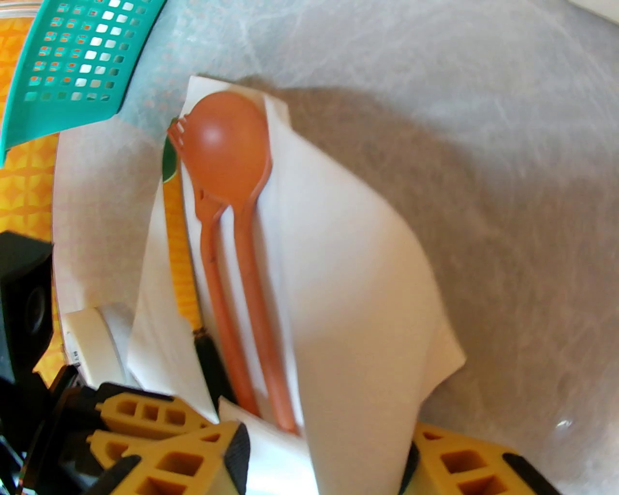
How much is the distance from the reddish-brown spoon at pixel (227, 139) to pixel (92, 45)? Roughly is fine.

16 centimetres

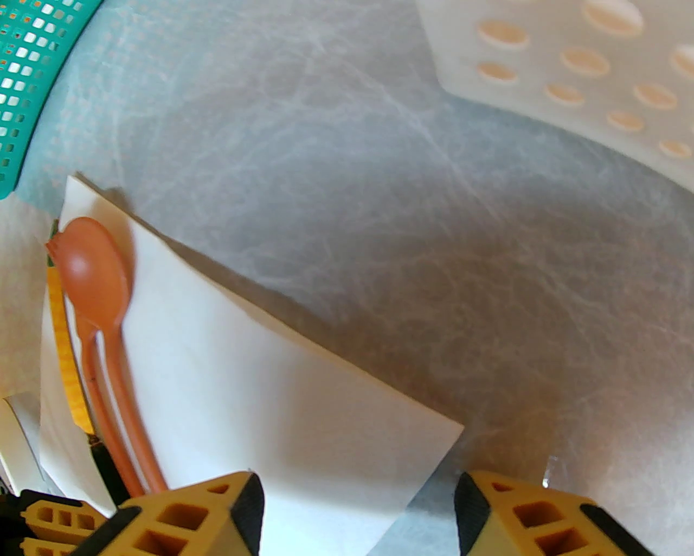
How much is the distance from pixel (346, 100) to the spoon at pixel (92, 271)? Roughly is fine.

11 centimetres

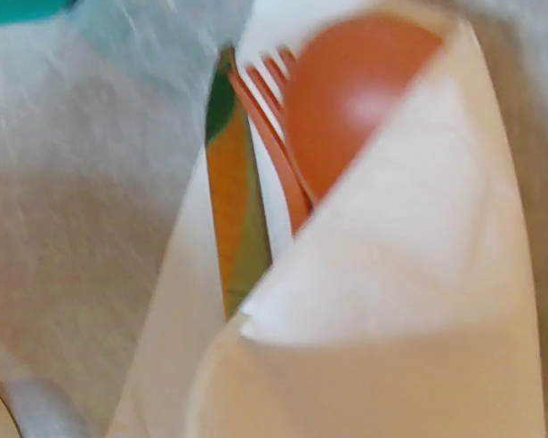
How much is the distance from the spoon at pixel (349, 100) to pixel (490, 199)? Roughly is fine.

3 centimetres

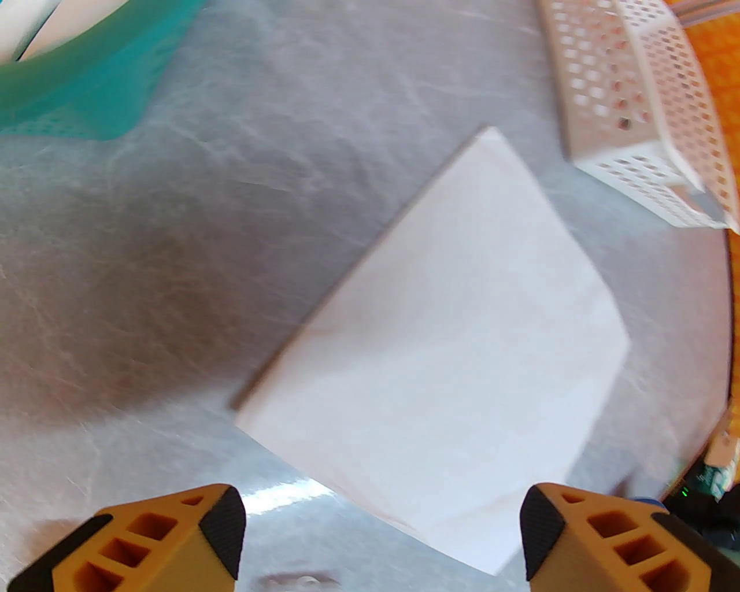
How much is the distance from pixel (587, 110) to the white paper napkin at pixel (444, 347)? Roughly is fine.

19 centimetres

